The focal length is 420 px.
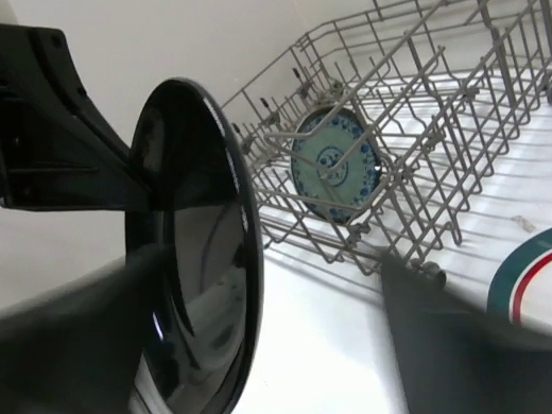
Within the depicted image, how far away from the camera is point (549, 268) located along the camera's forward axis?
0.384m

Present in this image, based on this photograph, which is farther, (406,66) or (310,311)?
(406,66)

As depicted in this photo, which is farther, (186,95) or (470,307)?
(186,95)

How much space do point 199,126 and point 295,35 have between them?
30.84 inches

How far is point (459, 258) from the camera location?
0.456m

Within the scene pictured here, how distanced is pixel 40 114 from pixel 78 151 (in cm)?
2.6

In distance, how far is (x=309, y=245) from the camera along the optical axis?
0.611 metres

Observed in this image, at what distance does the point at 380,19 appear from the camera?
0.743 m

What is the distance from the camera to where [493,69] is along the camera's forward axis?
2.106 ft

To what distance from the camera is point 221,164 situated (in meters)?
0.164

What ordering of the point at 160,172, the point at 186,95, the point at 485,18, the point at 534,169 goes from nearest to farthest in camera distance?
the point at 186,95 < the point at 160,172 < the point at 534,169 < the point at 485,18

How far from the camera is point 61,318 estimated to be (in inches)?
3.28

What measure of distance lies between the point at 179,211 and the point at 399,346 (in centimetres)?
13.5

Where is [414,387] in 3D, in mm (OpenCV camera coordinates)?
(32, 42, 97)

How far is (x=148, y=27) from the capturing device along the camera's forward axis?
0.709m

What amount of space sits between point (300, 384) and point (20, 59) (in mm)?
391

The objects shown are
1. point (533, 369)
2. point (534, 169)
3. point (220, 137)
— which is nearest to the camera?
point (533, 369)

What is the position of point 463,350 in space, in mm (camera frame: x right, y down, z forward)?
(32, 24, 70)

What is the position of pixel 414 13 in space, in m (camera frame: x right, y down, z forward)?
(0.234, -0.327, 0.690)

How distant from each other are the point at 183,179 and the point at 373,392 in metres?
0.310

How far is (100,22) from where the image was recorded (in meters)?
0.666

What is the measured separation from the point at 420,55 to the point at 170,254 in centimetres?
68.1

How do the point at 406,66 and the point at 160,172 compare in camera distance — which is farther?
the point at 406,66
